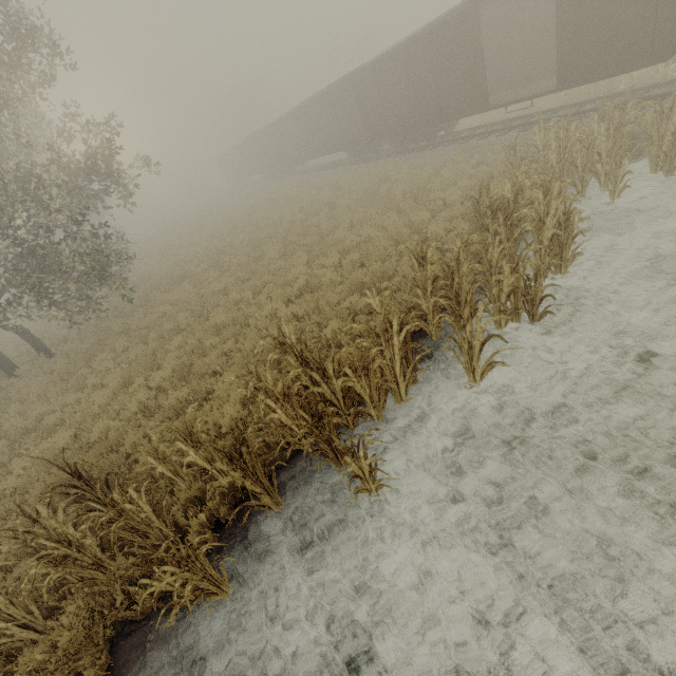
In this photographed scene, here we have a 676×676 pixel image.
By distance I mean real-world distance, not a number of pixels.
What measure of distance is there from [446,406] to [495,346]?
1.53 meters

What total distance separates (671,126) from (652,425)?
8061mm

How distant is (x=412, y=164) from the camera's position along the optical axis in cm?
1795

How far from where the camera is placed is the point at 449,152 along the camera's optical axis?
54.5 feet

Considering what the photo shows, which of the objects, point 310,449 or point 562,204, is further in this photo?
point 562,204

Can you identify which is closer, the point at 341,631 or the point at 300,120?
the point at 341,631

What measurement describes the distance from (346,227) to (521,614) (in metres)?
12.0

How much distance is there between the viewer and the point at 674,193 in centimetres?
779

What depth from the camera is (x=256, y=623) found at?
3859mm

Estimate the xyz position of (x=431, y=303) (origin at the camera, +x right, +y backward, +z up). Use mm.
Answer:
(1618, -5852, 594)

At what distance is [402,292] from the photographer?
25.4 ft

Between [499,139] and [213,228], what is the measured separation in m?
21.4

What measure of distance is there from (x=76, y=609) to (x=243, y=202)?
34.4m

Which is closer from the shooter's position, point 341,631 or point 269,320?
point 341,631

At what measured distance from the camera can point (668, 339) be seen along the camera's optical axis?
4.96 m

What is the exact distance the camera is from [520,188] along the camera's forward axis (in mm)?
7250

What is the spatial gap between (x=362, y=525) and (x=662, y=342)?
5050 mm

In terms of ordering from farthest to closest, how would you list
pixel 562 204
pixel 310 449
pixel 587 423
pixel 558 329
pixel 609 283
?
pixel 562 204, pixel 609 283, pixel 558 329, pixel 310 449, pixel 587 423

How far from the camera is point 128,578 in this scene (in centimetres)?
433

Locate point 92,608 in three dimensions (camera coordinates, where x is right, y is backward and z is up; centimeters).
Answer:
(-314, -433, -347)

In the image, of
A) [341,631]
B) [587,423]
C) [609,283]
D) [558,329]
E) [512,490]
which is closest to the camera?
[341,631]

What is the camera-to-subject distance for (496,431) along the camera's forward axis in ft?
15.5
